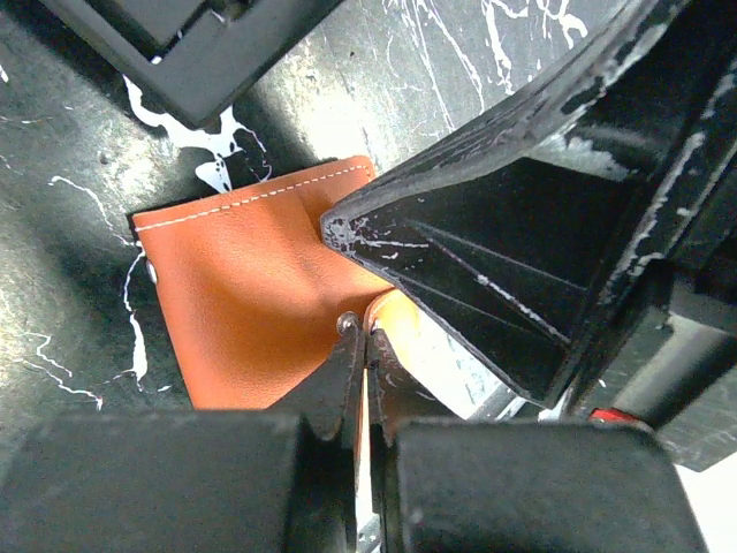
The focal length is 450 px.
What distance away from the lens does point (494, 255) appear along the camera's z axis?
0.100 m

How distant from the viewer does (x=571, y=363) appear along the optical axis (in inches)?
3.47

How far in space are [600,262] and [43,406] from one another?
0.463 feet

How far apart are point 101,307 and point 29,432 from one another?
0.038 m

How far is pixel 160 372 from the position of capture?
0.443 ft

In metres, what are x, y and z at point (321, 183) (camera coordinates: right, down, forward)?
(-0.015, -0.030, 0.139)

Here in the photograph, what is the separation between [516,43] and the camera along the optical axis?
0.629 ft

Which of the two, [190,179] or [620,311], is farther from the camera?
[190,179]

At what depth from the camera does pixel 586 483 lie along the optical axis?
0.102 feet

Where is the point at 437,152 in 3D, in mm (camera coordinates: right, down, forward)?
(15, -29, 102)

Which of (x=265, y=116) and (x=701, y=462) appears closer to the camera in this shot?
(x=701, y=462)

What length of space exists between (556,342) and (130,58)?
4.10 inches

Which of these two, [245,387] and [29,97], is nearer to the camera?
[29,97]

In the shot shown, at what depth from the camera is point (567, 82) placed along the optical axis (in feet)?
0.211

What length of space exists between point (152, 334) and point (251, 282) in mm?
33

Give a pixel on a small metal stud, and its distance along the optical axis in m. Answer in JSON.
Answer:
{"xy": [343, 324], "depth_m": 0.147}

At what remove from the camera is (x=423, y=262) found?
118mm

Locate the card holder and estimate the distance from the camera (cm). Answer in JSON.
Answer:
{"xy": [248, 289], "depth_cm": 13.1}

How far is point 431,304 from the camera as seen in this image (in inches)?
4.77
